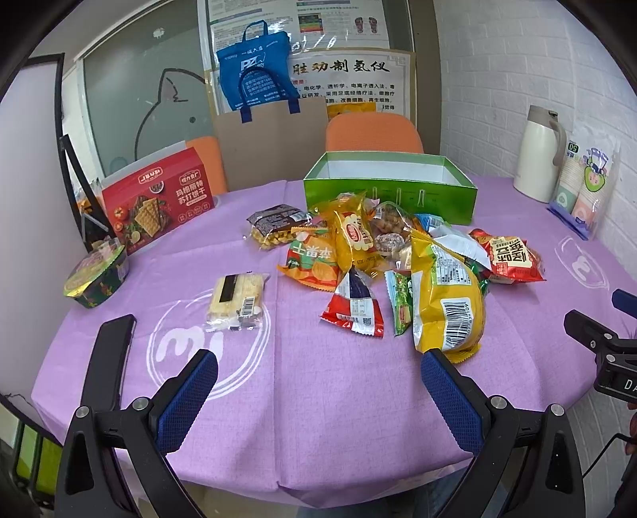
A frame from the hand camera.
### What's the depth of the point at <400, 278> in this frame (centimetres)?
approximately 21.8cm

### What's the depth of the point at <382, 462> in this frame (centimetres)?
approximately 13.4cm

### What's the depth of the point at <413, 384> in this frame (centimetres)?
approximately 17.7cm

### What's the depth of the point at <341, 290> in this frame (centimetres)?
approximately 22.2cm

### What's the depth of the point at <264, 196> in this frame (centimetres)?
approximately 49.6cm

